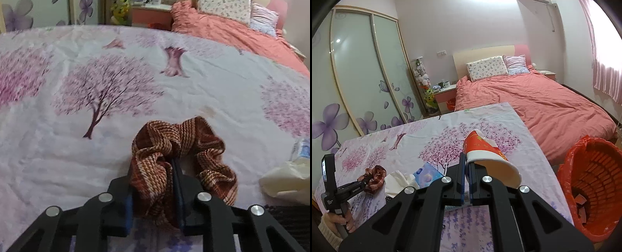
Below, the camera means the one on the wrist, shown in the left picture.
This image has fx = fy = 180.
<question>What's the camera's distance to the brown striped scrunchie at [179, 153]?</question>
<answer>About 4.5in.</answer>
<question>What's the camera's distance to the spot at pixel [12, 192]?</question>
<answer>About 4.0in.</answer>
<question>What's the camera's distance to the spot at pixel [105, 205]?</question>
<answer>About 2.7in.</answer>
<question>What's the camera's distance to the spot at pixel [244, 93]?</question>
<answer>About 8.9in.</answer>
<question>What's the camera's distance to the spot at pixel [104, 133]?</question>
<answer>About 6.0in.</answer>
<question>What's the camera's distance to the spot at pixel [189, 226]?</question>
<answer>About 2.5in.</answer>
